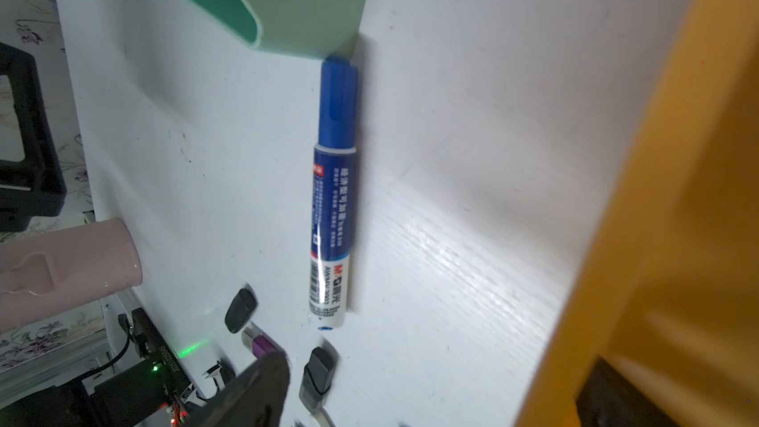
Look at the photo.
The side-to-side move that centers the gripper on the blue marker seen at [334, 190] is 4 centimeters left.
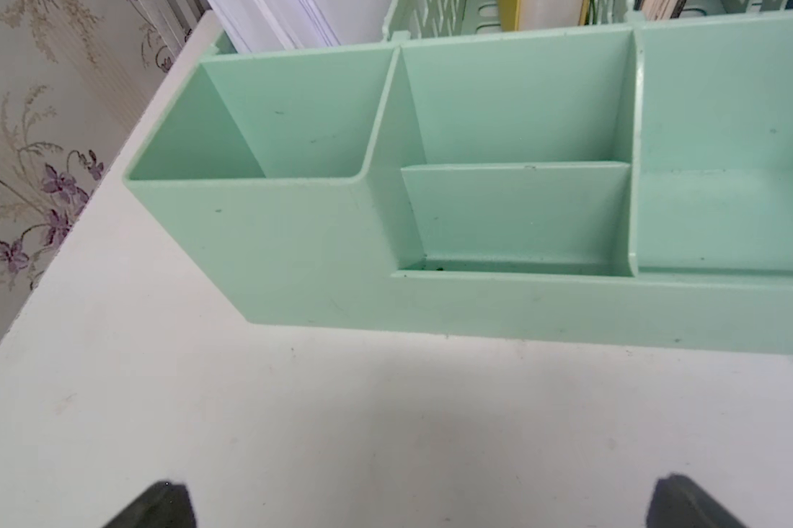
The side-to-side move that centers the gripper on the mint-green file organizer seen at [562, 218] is 5 centimeters right.
